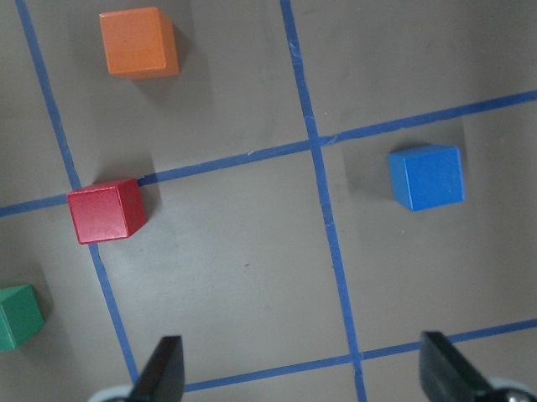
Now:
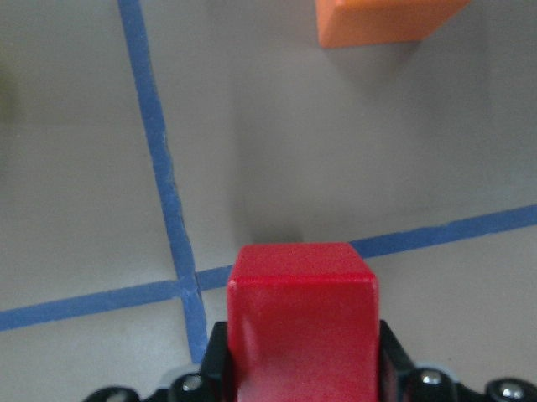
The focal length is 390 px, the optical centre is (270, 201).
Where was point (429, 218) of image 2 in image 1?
[190, 161]
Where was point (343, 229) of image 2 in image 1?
[150, 167]
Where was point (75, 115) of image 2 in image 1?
[18, 114]
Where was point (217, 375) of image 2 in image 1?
on the gripper
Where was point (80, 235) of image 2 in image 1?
[25, 172]
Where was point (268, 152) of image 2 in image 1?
[110, 130]
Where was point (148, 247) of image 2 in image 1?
[58, 177]
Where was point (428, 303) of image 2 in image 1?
[194, 203]
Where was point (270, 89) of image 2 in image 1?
[109, 100]
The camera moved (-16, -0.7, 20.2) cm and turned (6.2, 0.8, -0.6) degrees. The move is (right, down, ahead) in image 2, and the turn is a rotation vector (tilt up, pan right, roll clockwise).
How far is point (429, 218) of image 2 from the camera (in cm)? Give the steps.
Match in image 1: (190, 161)
Lens distortion: small
Without the rotation = (190, 161) rotated by (-6.2, -0.8, 0.6) degrees = (185, 202)
Shift in x = 185 - 429 = -244 px
Pixels from centre = 185 - 270 = -85 px
Depth = (focal length * move right - pixels from centre * move ahead) / shift = (390 * (-16) - (-85) * 20.2) / (-244) = (-6240 - (-1717)) / (-244) = -4523 / (-244) = 18.5 cm
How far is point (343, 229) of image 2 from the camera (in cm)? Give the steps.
Match in image 1: (150, 167)
Lens distortion: small
Without the rotation = (150, 167) rotated by (-6.2, -0.8, 0.6) degrees = (145, 208)
Shift in x = 145 - 343 = -198 px
Pixels from centre = 145 - 270 = -125 px
Depth = (focal length * move right - pixels from centre * move ahead) / shift = (390 * (-16) - (-125) * 20.2) / (-198) = (-6240 - (-2525)) / (-198) = -3715 / (-198) = 18.8 cm
